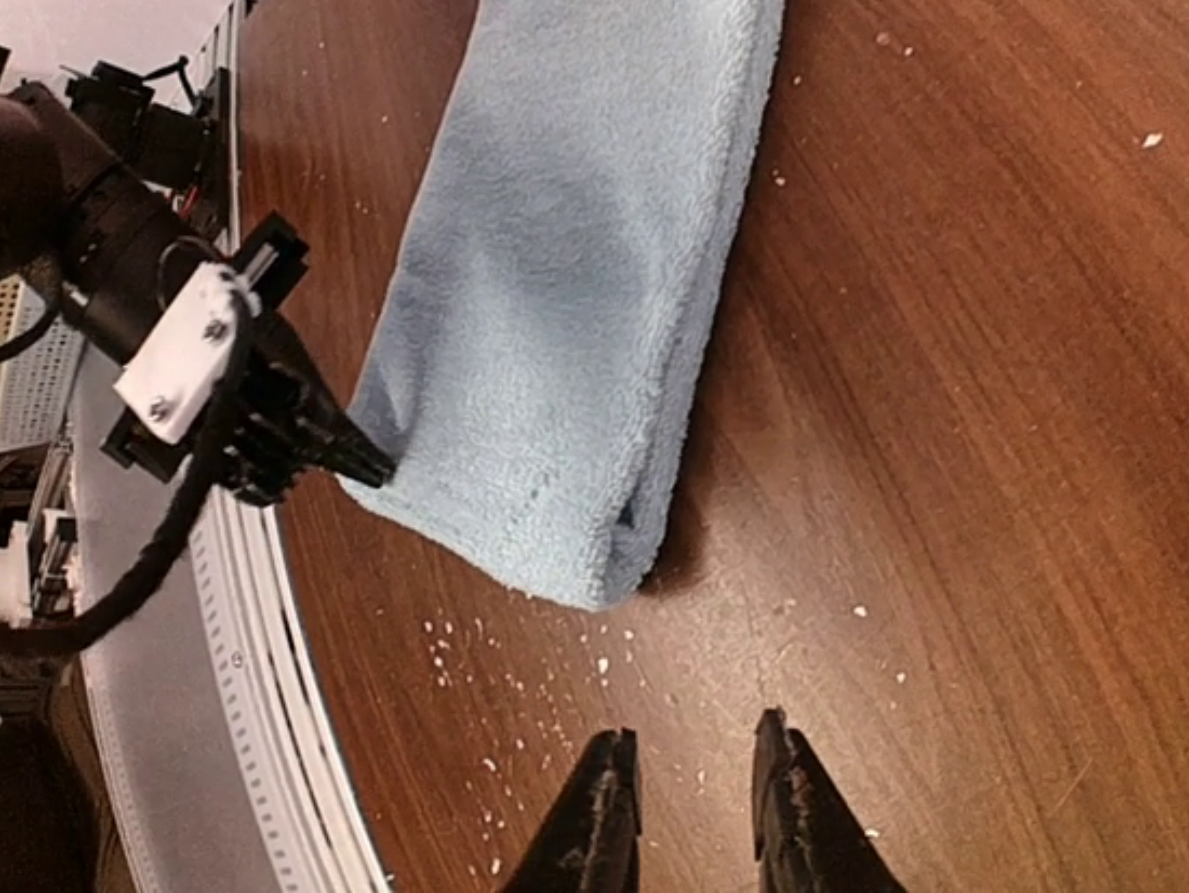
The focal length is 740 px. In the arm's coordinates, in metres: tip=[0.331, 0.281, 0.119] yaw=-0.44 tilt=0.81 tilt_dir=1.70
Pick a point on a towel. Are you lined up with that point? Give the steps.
Towel: at (532, 364)
Where the gripper would land, going straight down: (895, 653)
Error right in the image: about -0.116 m
Error up in the image: about 0.094 m
Image right, in the arm's axes = (cos(yaw), sin(yaw)) = (cos(-0.44), sin(-0.44)) = (0.905, -0.426)
Image up, in the arm's axes = (-sin(yaw), cos(yaw)) = (0.426, 0.905)
Move = error right * image right + error up * image up = -0.116 * (0.905, -0.426) + 0.094 * (0.426, 0.905) = (-0.065, 0.134) m
Target = tip + move = (0.331, 0.281) + (-0.065, 0.134) = (0.266, 0.415) m
Distance to move = sqrt((-0.065)^2 + 0.134^2) = 0.149 m
Lined up (within 0.02 m)? 0.149 >= 0.02, so no
